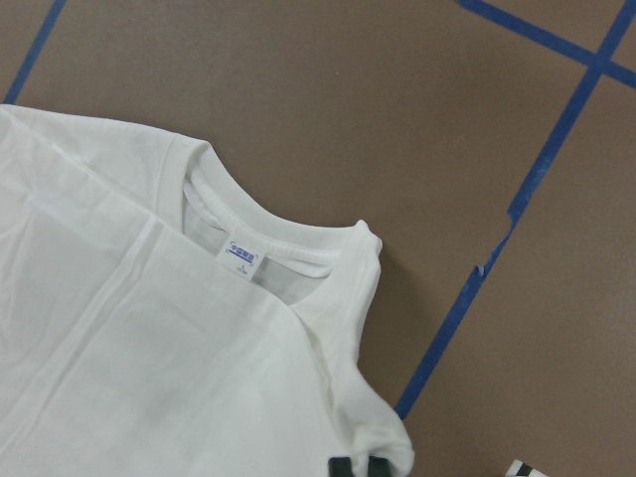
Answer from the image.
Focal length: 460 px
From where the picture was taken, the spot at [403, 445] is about 16.7 cm away.
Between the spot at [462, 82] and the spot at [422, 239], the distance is 11.5 cm.
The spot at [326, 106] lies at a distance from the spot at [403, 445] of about 24.5 cm.
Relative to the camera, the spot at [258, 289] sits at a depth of 33.0 cm.
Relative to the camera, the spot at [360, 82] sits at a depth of 33.6 cm.
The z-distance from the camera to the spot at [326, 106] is 33.9 cm.
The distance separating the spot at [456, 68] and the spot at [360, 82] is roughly 6.9 cm.
